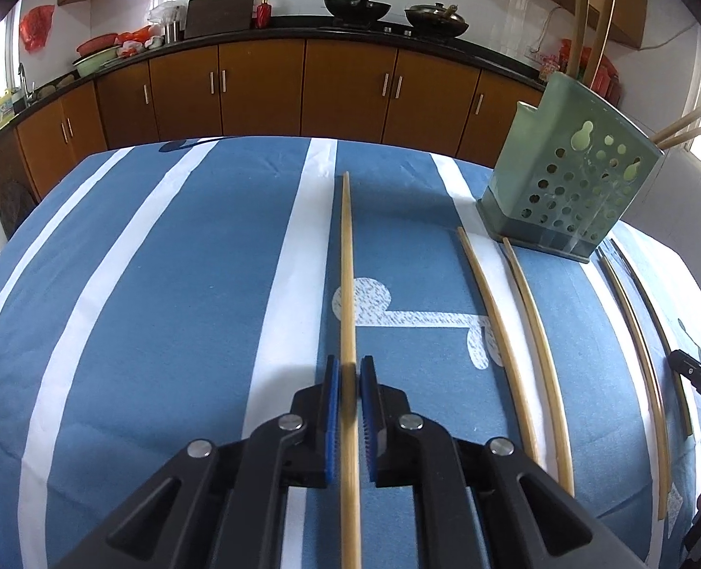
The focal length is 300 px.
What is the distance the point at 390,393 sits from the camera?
9.3cm

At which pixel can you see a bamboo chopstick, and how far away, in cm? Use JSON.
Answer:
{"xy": [348, 269], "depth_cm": 16.0}

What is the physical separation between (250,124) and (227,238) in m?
1.24

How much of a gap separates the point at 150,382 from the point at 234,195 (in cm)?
14.8

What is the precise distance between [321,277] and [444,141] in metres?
1.32

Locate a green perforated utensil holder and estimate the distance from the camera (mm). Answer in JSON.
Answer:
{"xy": [571, 183], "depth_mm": 160}

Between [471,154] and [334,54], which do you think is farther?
[471,154]

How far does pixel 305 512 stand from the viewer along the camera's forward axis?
0.08 meters

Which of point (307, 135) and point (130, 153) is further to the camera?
point (307, 135)

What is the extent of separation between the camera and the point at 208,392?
0.360ft

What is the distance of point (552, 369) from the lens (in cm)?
13.2

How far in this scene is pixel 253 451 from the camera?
0.204ft

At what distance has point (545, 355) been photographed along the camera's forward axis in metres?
0.14

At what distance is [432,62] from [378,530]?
1.35 meters

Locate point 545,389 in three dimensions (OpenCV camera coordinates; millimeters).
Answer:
(108, 57, 129)

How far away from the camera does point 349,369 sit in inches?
4.73

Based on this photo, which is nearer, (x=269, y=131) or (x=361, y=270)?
(x=361, y=270)

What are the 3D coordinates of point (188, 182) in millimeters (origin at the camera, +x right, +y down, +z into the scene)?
(-137, -87, 212)

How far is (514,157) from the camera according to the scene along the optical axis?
0.18 m
